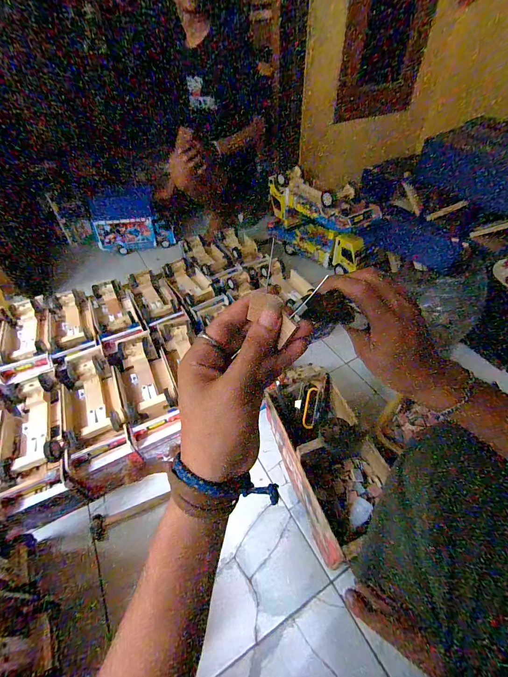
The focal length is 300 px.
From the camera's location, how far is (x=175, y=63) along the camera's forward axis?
105.5 cm

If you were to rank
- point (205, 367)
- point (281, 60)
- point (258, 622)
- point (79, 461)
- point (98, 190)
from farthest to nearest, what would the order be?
point (98, 190) > point (281, 60) > point (79, 461) > point (258, 622) > point (205, 367)

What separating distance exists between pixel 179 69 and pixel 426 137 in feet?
2.927

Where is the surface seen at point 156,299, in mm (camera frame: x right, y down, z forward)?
(-336, -132, 1015)

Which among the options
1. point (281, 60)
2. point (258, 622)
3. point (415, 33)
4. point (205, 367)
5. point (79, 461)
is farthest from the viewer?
point (281, 60)

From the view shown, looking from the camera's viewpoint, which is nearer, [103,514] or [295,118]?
[103,514]

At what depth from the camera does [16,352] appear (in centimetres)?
86.1

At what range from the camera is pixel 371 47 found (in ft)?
3.123

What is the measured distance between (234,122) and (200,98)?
14.5 cm

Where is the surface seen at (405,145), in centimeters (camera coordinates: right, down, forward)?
(53.5, -68.0, 104.1)

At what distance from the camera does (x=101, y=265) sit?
51.35 inches

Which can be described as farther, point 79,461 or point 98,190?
point 98,190

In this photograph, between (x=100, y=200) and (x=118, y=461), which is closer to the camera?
(x=118, y=461)

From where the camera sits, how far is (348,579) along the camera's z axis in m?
0.569

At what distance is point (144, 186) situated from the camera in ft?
4.149

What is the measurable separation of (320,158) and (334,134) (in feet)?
0.300

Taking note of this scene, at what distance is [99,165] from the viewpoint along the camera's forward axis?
3.856ft

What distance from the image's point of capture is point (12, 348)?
0.876 m

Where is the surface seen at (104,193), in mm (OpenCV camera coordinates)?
(-614, -594, 1213)

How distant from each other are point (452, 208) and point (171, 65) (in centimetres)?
108.8

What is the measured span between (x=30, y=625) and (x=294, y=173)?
4.843 feet

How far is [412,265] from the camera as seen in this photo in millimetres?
1075

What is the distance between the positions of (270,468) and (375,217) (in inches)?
35.42
